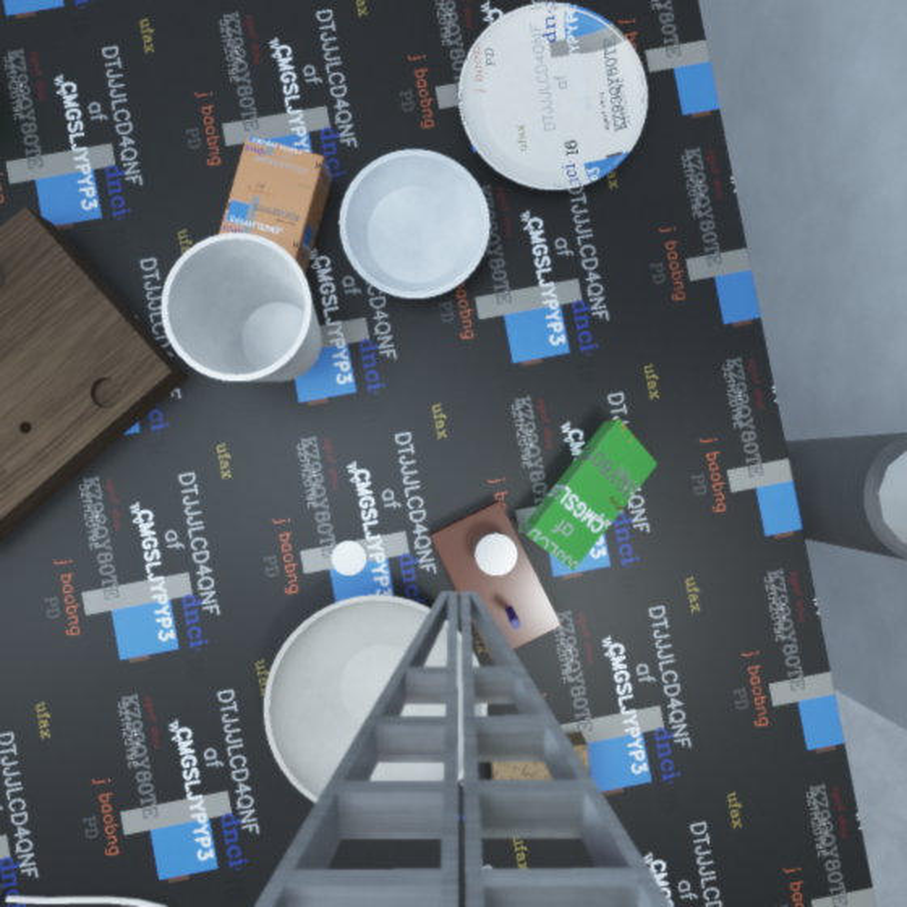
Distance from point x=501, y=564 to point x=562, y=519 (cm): 5.2
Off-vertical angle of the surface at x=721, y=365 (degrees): 90
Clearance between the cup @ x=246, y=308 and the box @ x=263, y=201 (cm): 1.1
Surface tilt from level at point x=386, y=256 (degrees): 1
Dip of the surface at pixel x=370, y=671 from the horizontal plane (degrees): 0
